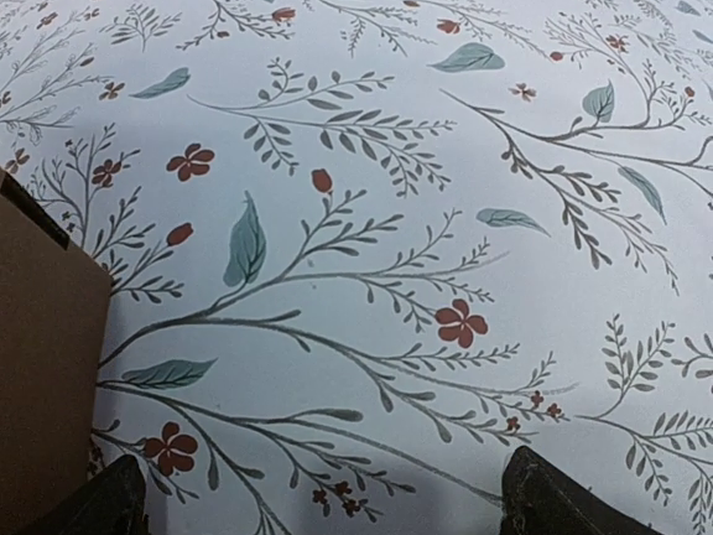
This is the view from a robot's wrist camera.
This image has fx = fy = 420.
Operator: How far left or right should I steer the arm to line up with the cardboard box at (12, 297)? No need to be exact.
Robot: 0.07 meters to the left or so.
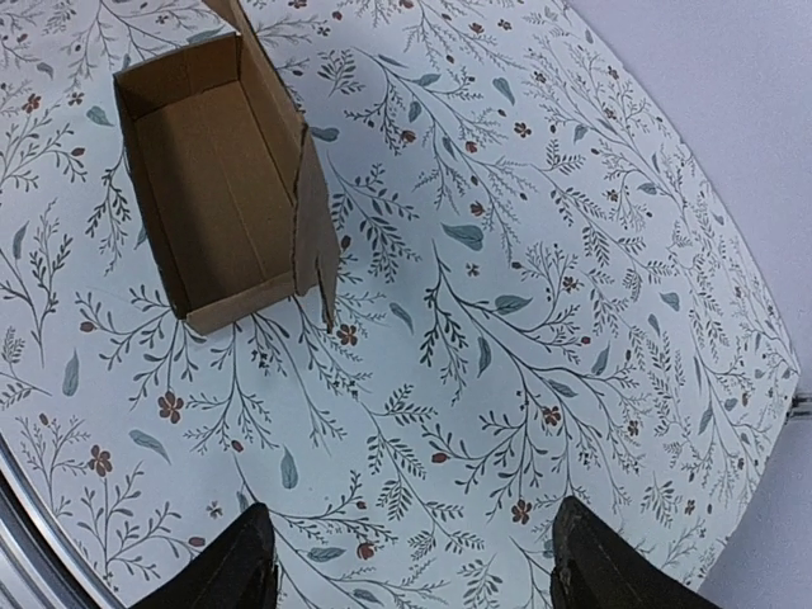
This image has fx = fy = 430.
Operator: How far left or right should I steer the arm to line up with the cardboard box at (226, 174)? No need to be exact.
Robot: 0.12 meters to the left or so.
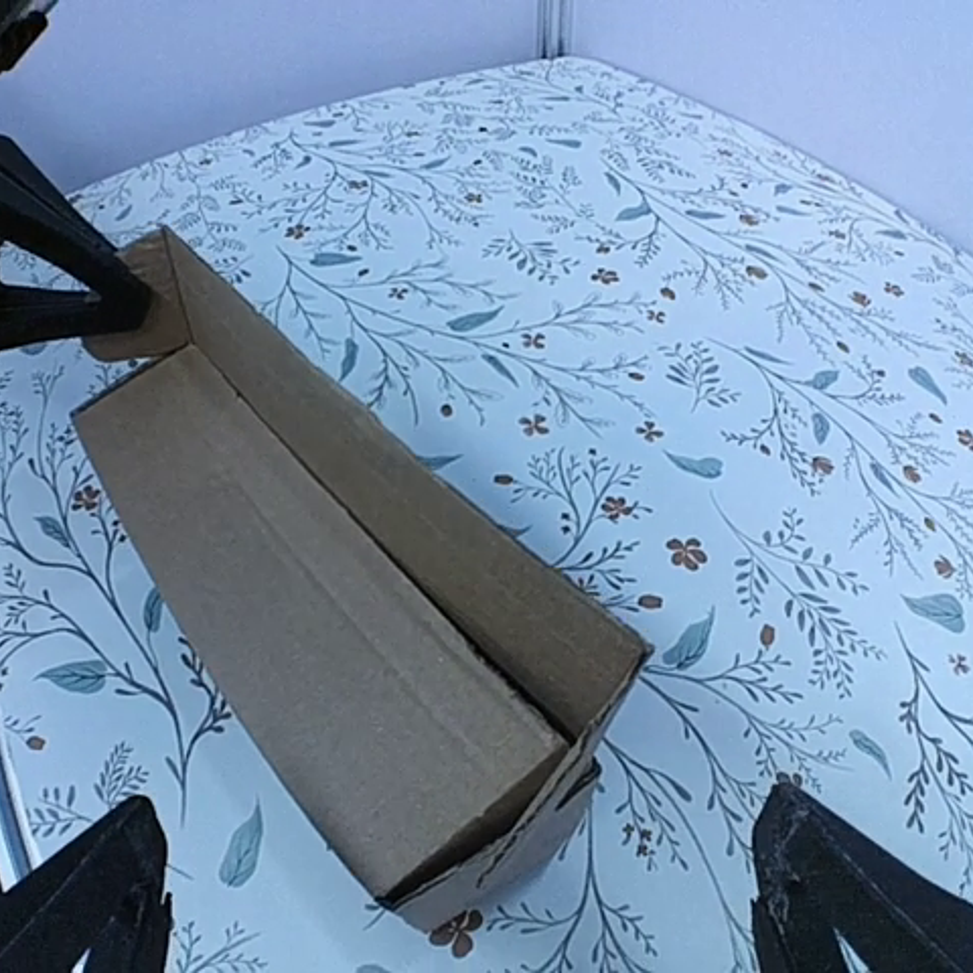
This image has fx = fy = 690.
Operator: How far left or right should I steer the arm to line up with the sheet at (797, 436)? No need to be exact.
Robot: 0.17 meters to the right or so.
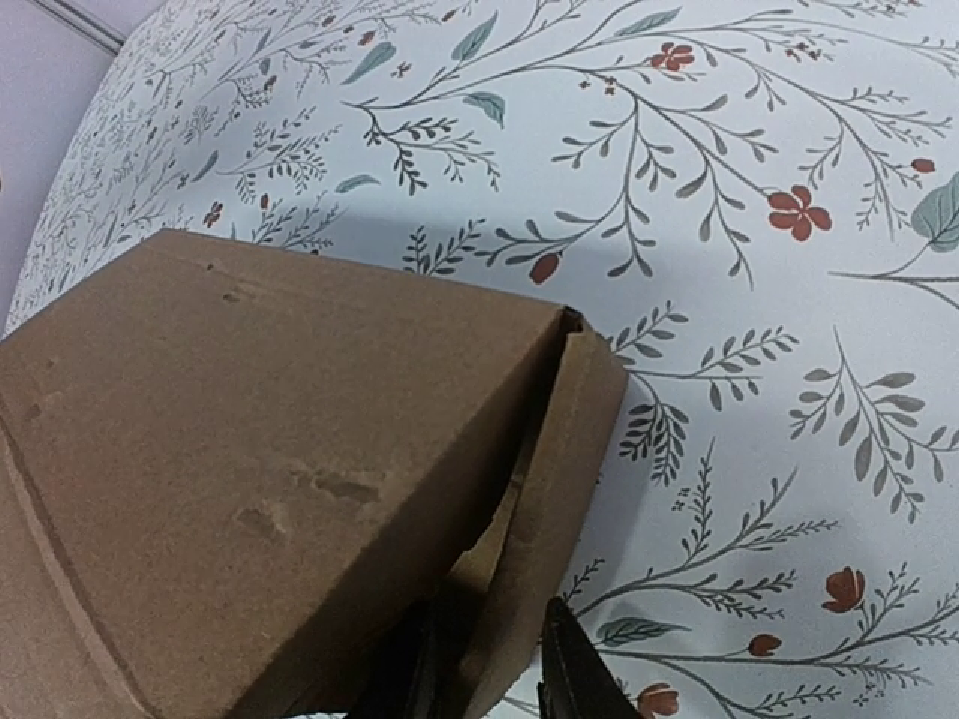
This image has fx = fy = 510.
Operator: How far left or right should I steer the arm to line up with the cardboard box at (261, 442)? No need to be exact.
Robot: 0.04 meters to the left or so.
